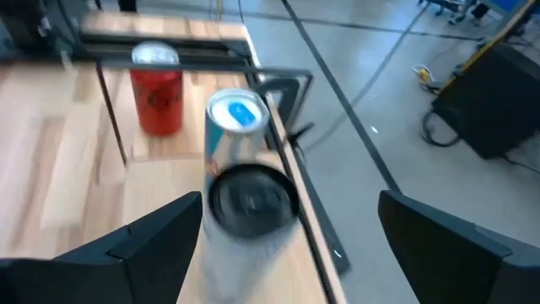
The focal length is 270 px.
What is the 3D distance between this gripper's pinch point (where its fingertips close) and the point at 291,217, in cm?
5.0

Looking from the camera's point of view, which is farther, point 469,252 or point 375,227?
point 375,227

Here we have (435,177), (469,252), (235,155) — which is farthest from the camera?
(435,177)

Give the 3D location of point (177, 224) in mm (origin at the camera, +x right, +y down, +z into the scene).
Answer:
(-27, 21, 81)

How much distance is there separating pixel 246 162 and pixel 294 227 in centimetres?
5.0

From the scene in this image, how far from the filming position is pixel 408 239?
0.087m

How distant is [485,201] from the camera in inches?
64.15

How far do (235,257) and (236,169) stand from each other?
0.169 feet

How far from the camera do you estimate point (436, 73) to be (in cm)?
254.8

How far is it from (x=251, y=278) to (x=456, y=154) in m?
2.116

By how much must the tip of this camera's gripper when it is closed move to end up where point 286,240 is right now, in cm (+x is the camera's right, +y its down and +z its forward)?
(-0.1, 3.0, 4.5)

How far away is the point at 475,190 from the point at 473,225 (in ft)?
6.635

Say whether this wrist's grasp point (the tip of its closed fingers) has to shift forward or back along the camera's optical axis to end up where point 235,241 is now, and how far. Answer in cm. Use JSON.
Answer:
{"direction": "forward", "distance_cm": 3.1}

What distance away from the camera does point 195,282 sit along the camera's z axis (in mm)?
263

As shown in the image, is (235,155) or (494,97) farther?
(494,97)

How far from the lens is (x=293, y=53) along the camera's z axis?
7.336 ft

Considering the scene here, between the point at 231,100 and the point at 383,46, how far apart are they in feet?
9.435

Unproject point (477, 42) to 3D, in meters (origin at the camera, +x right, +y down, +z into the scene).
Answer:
(2.531, -1.347, 3.274)

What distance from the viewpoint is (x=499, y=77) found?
1.646 metres

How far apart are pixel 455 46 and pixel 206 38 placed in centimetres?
346.5

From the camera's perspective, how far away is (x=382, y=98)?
2.102 metres

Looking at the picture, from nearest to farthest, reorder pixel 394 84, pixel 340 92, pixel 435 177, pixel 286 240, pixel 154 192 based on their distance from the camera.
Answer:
1. pixel 286 240
2. pixel 154 192
3. pixel 435 177
4. pixel 340 92
5. pixel 394 84

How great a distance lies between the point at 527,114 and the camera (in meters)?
1.596

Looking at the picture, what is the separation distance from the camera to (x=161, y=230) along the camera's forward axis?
2.84 inches

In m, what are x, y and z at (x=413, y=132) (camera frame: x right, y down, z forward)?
(1.014, -0.154, 1.913)

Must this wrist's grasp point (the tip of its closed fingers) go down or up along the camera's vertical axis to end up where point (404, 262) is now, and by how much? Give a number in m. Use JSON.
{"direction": "down", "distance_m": 0.017}
